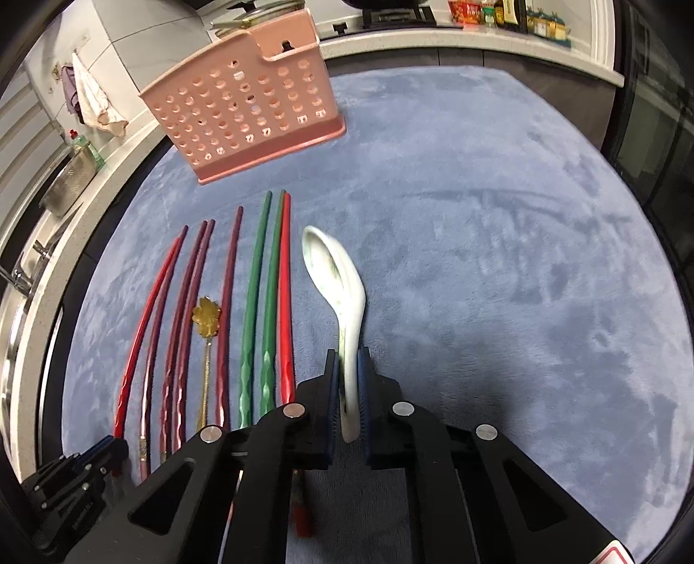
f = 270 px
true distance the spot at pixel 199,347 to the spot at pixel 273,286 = 7.0 centimetres
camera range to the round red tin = no round red tin in this image
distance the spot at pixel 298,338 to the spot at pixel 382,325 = 4.8 centimetres
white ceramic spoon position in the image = 334,269
